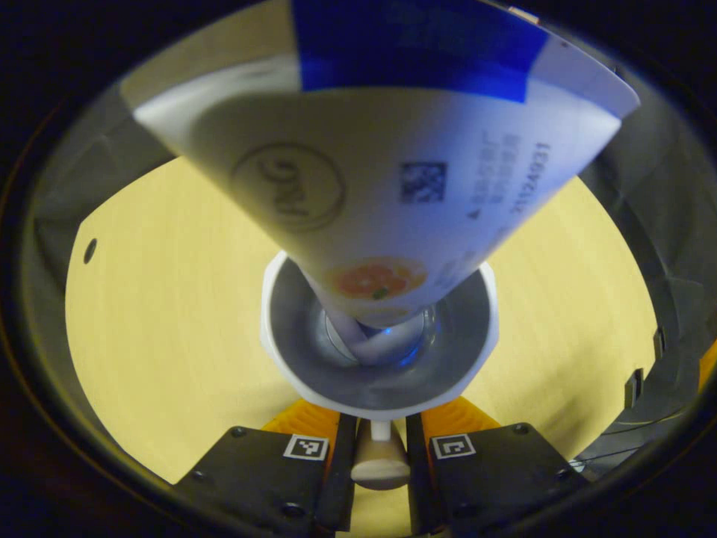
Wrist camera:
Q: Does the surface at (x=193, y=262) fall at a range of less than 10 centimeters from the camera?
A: nope
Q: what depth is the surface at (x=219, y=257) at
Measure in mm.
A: 240 millimeters
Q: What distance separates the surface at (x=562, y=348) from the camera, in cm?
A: 20 centimeters
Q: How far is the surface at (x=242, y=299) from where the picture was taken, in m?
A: 0.22 meters
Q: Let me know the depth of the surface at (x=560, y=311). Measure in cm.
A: 22 centimeters
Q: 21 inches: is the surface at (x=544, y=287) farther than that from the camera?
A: nope
